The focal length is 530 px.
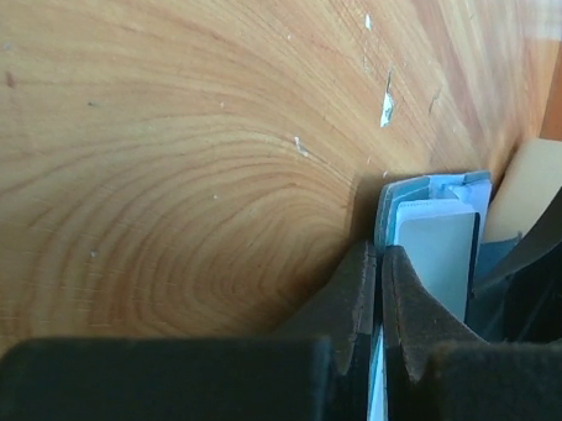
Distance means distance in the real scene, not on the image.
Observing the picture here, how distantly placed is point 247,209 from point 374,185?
0.061 meters

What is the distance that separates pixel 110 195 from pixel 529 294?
0.604 ft

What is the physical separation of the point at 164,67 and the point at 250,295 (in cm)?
4.9

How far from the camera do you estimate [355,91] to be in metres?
0.129

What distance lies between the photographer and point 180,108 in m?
0.082

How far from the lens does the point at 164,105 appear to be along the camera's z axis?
0.260 feet

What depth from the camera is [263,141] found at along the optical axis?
0.102 metres

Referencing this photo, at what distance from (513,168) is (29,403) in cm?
34.2

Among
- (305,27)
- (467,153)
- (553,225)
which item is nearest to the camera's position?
(305,27)

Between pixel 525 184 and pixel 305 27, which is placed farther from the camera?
pixel 525 184

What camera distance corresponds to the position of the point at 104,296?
78mm

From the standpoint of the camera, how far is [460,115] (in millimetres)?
218

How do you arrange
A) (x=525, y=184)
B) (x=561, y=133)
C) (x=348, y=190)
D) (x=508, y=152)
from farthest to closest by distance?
(x=561, y=133), (x=508, y=152), (x=525, y=184), (x=348, y=190)

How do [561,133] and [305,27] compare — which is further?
[561,133]

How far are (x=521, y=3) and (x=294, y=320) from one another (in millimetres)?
280

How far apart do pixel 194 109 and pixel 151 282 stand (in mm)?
27

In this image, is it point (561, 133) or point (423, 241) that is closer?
point (423, 241)

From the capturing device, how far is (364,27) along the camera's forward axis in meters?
0.126

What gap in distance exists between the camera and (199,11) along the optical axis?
0.264 feet

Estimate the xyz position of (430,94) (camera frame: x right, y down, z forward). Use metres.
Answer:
(0.052, -0.041, 0.179)

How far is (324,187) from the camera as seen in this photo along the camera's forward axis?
0.413 feet

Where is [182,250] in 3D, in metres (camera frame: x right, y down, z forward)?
(-0.015, 0.006, 0.089)

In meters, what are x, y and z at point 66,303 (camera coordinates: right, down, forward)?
(-0.026, 0.011, 0.073)
